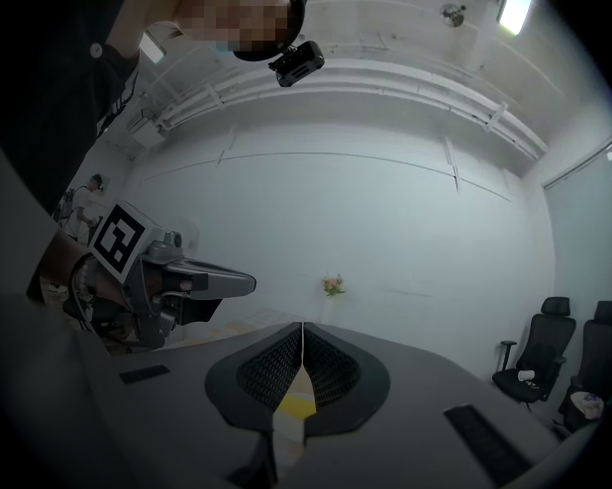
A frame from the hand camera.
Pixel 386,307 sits 87 centimetres from the camera.
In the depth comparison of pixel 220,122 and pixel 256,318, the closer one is pixel 256,318.
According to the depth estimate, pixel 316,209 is 109 centimetres from the camera.
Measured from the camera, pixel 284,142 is 127 centimetres away.
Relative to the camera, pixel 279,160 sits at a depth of 123 centimetres.
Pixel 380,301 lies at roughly 89 centimetres from the camera.
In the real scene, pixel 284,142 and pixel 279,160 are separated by 24 centimetres, point to point.
